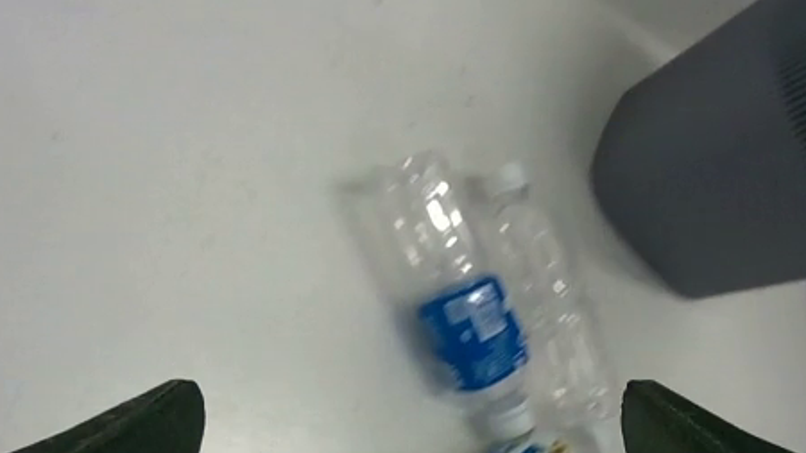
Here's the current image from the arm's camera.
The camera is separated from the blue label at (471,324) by 469mm.
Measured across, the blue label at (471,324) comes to 60mm.
